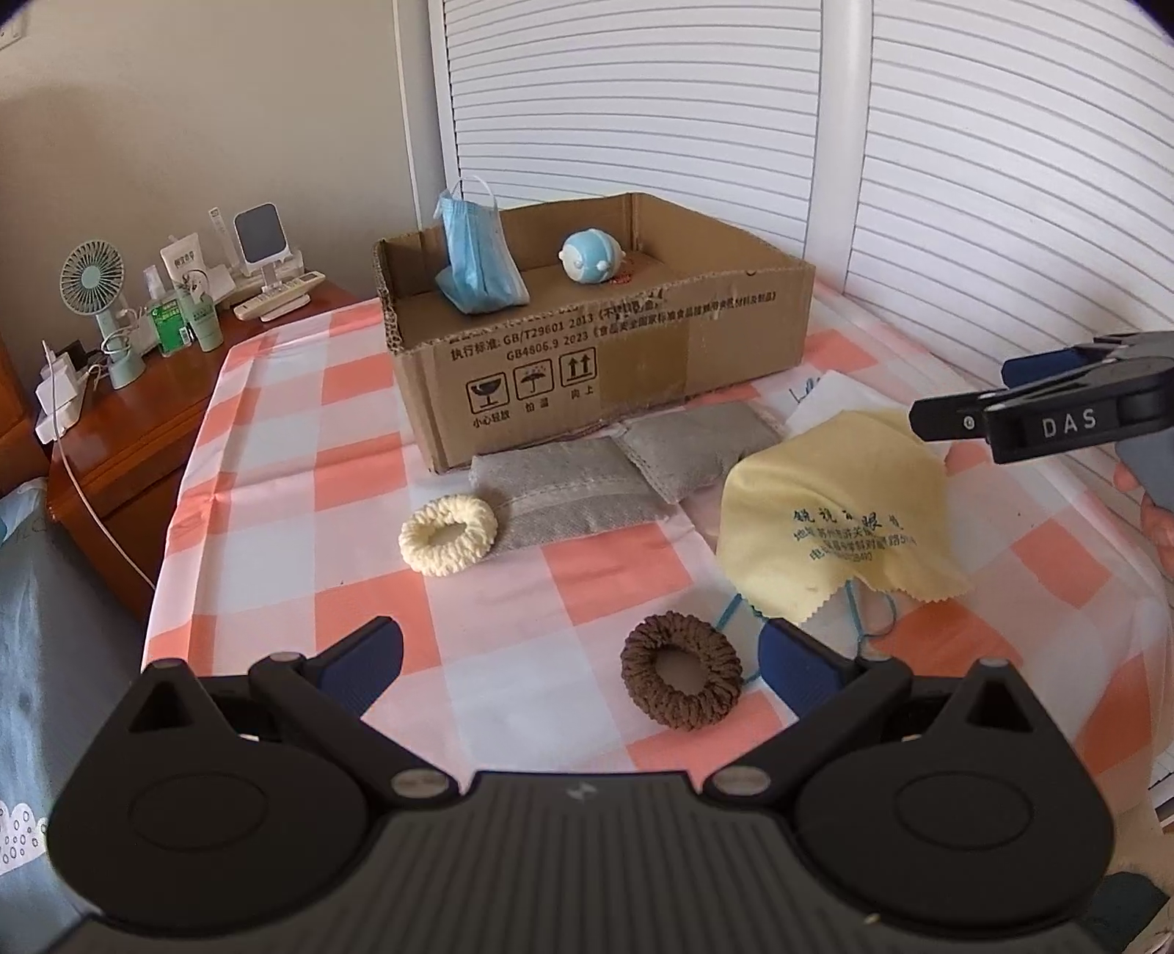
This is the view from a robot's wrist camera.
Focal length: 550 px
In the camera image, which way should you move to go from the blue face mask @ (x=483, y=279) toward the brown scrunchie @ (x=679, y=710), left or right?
right
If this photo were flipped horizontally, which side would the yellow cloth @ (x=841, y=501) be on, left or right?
left
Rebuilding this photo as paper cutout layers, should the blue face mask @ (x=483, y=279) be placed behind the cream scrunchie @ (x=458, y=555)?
yes
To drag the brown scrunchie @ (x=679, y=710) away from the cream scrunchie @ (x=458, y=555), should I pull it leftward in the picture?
no
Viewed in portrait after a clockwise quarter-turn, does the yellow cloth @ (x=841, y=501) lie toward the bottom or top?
bottom
